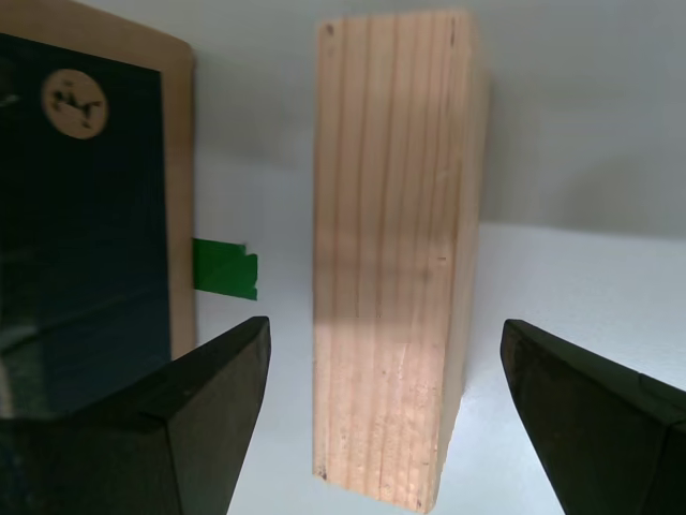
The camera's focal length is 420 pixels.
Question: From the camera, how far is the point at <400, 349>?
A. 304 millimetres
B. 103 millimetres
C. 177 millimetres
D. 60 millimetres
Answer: B

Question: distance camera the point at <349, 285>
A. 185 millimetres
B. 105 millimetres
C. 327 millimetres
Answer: B

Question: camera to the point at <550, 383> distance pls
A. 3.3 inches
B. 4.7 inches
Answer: A

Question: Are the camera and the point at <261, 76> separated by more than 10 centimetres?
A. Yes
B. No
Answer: A

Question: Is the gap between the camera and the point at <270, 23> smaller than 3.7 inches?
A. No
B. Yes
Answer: A

